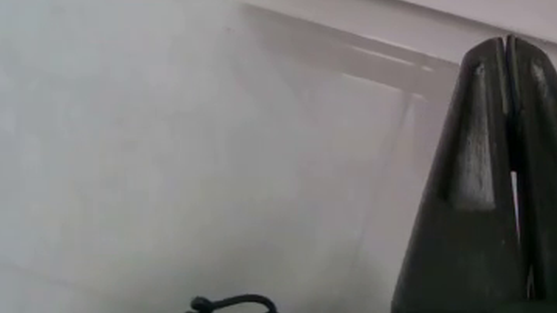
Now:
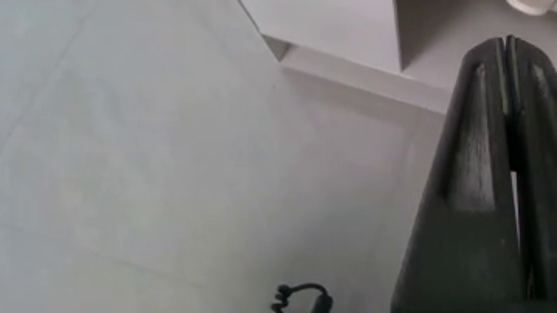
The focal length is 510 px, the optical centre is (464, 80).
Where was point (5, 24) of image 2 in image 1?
out of view
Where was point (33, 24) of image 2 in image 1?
out of view
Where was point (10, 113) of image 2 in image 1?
out of view
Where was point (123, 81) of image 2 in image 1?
[32, 26]
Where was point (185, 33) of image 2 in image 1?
out of view
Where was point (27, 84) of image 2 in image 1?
out of view
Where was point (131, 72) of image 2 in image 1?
[43, 14]
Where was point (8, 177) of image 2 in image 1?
out of view
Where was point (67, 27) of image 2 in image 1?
out of view
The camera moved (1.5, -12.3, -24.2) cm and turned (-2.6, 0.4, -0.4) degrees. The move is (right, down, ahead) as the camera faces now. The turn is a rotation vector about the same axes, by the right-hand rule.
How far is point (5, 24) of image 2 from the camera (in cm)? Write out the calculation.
In image 1: out of view, so can't triangulate
Depth by eye: about 103.4 cm
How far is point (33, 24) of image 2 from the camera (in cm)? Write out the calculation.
In image 1: out of view, so can't triangulate
Depth by eye: about 103.5 cm
